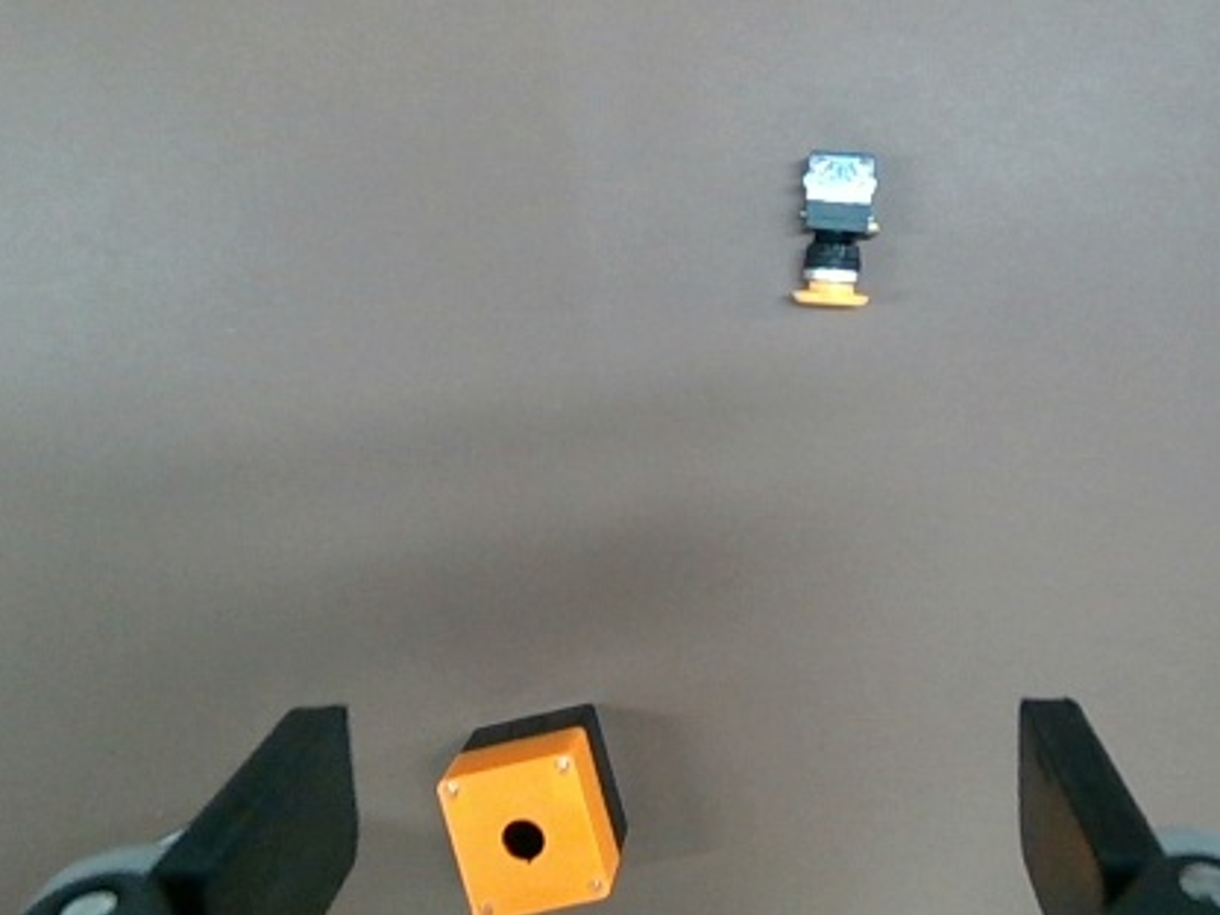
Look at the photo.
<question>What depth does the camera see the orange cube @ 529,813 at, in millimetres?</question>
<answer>568</answer>
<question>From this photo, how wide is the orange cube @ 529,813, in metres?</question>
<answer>0.085</answer>
